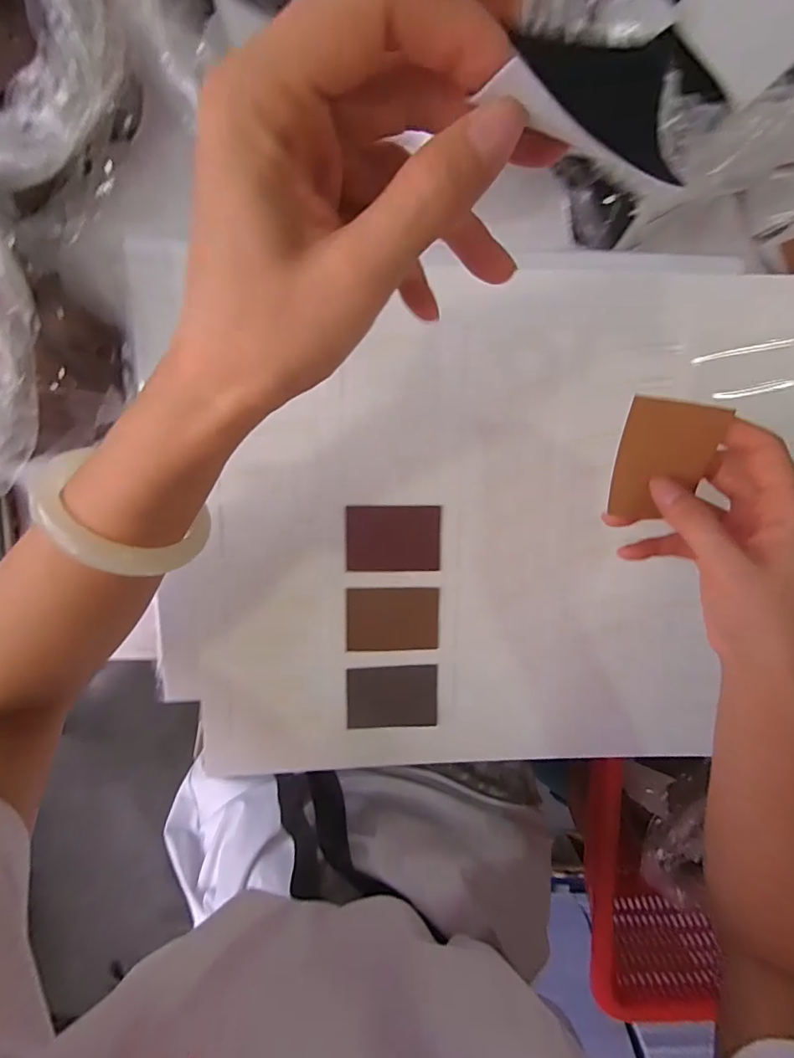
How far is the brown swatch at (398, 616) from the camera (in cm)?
34.6
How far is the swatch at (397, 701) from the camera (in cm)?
35.8
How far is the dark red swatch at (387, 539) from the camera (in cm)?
33.9
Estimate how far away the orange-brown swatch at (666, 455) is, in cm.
26.1
